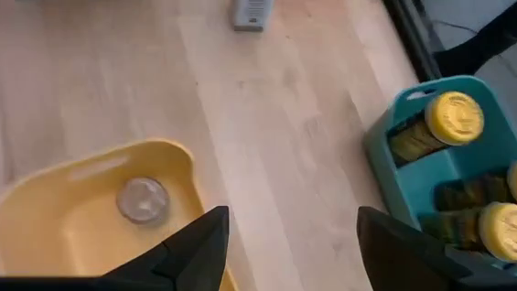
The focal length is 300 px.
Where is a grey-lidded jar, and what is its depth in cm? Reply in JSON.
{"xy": [143, 199], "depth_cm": 23.7}
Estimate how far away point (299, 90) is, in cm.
36.9
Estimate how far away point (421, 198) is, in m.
0.36
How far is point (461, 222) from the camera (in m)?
0.28
